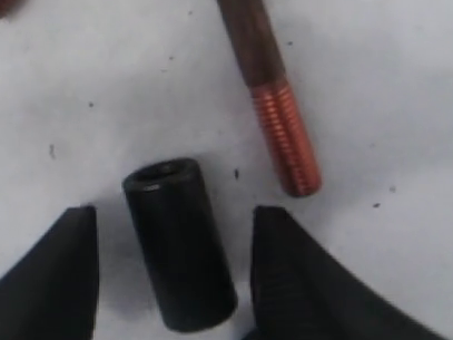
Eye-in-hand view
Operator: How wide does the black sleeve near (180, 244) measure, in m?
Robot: 0.016 m
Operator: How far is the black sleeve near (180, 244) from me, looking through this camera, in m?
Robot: 0.113 m
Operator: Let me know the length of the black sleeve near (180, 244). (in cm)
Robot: 3.6 cm
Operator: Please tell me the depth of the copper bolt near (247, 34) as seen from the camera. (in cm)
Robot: 11.7 cm
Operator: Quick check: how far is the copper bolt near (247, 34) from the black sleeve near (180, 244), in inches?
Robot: 1.8 in
